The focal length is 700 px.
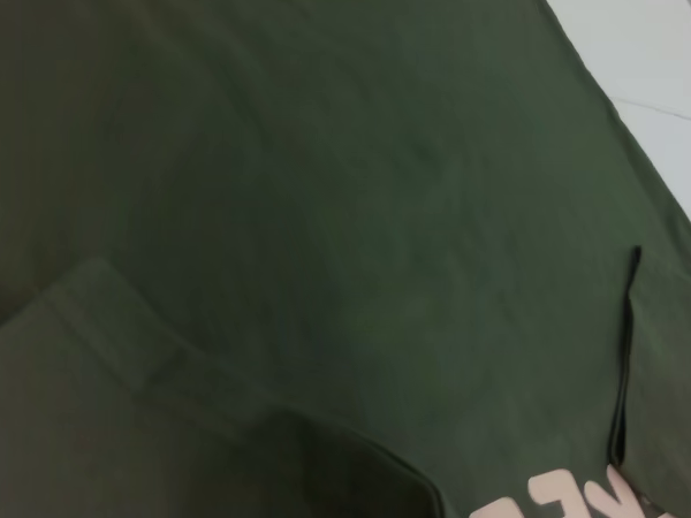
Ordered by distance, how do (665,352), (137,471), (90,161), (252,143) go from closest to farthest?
(137,471) < (90,161) < (252,143) < (665,352)

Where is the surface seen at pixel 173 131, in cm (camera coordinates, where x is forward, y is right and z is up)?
(29.8, -7.3, 5.4)

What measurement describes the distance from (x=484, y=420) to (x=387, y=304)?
0.067m

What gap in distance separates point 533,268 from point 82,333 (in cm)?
25.2

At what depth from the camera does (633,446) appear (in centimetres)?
36.4

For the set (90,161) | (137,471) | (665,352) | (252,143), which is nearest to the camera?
(137,471)

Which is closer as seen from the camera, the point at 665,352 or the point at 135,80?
the point at 135,80

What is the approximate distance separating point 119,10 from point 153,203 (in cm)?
10.4

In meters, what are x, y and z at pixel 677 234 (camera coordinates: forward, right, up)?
(0.499, 0.233, 0.017)

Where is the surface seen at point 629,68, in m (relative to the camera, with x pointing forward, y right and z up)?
(0.648, 0.258, 0.174)

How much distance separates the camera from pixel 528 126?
47.7cm

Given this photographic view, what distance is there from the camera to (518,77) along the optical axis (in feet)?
1.665

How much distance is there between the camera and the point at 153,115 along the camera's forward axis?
296 millimetres

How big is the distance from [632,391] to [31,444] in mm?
304

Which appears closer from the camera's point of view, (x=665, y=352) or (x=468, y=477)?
(x=468, y=477)

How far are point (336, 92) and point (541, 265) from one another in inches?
5.89

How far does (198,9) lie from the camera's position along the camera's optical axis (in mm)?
349

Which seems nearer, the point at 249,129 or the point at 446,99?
the point at 249,129

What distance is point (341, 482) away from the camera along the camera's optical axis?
0.840ft

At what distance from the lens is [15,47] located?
273mm

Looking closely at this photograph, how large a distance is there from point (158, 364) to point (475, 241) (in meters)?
0.197

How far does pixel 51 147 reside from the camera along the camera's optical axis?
259 mm

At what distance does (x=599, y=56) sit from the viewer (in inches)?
24.32
